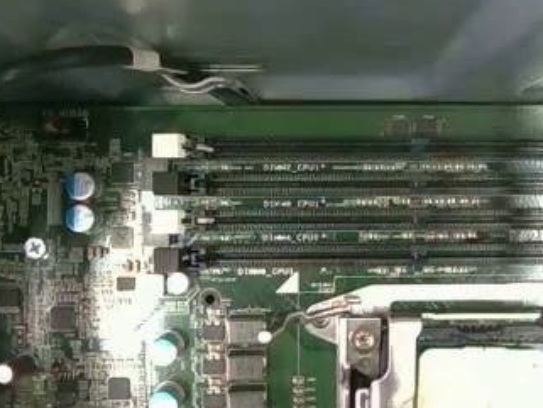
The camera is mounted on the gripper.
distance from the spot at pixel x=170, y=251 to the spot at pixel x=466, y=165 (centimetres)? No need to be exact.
9 centimetres
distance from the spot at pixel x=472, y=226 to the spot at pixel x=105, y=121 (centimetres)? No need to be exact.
11 centimetres
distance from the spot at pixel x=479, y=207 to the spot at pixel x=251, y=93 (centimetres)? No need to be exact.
7 centimetres
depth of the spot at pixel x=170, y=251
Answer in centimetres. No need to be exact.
18 centimetres
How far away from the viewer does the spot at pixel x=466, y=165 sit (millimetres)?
195 millimetres
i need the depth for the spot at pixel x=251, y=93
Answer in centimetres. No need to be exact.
19 centimetres
